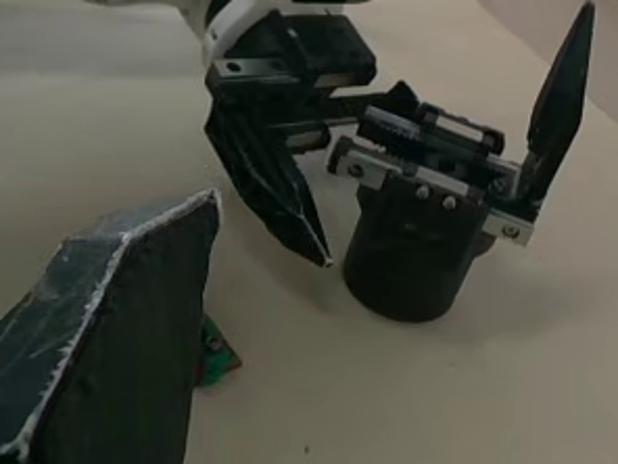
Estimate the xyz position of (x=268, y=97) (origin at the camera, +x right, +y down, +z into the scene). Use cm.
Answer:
(-1.4, -4.9, 29.8)

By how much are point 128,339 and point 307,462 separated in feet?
0.63

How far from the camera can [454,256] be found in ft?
0.93

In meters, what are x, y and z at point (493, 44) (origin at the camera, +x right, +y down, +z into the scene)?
(0.118, -0.119, 0.508)

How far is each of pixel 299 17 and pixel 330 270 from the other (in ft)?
0.32

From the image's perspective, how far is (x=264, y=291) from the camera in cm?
30.9

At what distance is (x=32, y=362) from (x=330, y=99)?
25.4cm

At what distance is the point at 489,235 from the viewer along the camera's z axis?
0.940 feet

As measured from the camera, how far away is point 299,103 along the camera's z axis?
0.30 metres

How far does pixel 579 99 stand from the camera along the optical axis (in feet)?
0.84

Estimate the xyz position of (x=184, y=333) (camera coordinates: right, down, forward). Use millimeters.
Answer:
(-13, 11, 95)

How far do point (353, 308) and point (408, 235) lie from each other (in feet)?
0.15

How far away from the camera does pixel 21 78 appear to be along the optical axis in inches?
14.45

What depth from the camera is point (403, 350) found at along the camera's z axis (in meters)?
0.30

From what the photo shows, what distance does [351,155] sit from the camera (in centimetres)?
27.4

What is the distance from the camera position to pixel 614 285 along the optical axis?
0.35m
